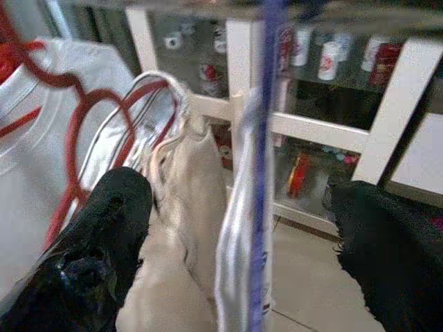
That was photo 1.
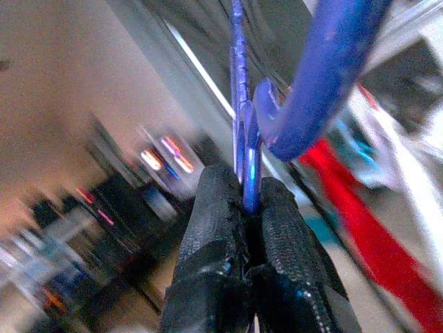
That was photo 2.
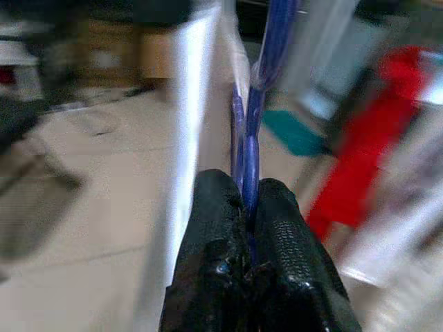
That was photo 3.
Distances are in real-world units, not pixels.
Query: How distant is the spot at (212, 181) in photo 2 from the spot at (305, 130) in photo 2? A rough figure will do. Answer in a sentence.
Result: That's roughly 1 inch.
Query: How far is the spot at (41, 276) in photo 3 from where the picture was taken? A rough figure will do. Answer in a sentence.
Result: It's about 32 inches away.
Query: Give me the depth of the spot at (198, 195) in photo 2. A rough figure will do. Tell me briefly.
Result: 3 inches.
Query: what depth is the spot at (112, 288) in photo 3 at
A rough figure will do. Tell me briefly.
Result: Approximately 32 inches.
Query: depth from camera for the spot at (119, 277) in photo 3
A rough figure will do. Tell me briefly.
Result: Around 33 inches.
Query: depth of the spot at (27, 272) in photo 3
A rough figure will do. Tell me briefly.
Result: Around 32 inches.
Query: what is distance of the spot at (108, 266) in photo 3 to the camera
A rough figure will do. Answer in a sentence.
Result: That's 33 inches.
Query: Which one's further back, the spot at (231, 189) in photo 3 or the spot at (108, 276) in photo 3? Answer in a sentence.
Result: My answer is the spot at (108, 276) in photo 3.
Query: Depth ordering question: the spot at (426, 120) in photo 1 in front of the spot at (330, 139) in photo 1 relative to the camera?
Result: Yes
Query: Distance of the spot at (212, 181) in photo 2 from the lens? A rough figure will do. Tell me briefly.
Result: Estimated at 3 inches.
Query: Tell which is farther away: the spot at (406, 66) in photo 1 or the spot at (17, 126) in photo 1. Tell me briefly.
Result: The spot at (406, 66) in photo 1, I'd say.
